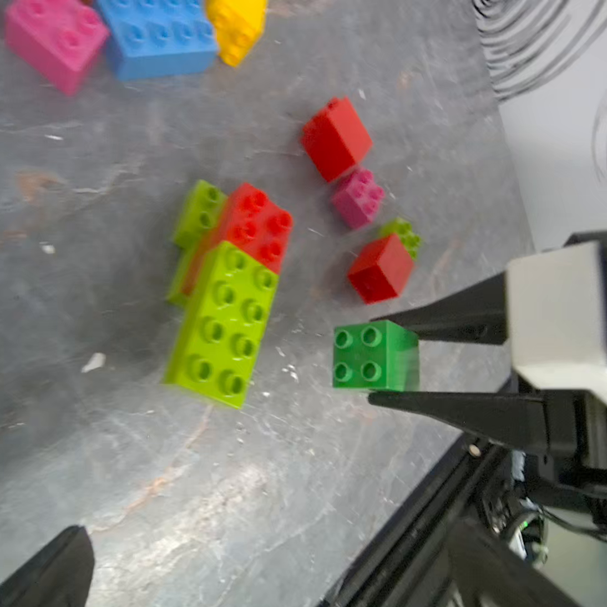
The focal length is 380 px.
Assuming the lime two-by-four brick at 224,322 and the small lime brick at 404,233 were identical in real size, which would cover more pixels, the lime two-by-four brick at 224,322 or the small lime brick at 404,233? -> The lime two-by-four brick.
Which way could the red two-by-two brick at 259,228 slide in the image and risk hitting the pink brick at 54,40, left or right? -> Left.
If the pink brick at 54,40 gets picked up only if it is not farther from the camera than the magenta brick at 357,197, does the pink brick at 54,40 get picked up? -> Yes.
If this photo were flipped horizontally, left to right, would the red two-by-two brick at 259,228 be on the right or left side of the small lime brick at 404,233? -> Right.
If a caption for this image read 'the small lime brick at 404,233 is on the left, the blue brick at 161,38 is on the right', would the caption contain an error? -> Yes.
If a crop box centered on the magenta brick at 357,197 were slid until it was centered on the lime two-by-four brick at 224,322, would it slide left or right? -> Left.
